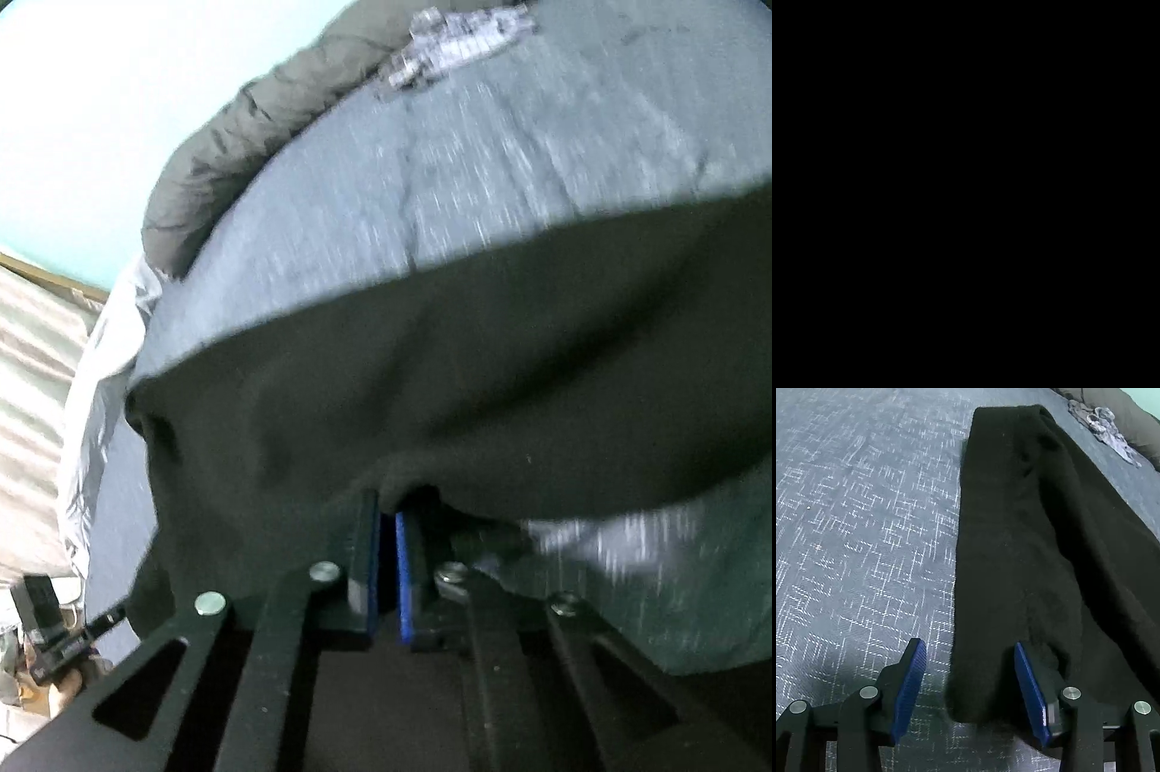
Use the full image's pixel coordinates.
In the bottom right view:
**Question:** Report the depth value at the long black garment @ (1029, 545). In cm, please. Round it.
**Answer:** Maybe 20cm.

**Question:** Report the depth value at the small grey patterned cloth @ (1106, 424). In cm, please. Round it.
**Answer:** Maybe 58cm.

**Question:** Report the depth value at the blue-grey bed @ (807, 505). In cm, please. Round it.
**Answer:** Maybe 15cm.

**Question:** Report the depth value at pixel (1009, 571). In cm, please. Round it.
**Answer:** Maybe 18cm.

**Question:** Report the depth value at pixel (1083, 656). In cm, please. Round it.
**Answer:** Maybe 17cm.

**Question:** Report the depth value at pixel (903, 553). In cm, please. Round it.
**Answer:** Maybe 17cm.

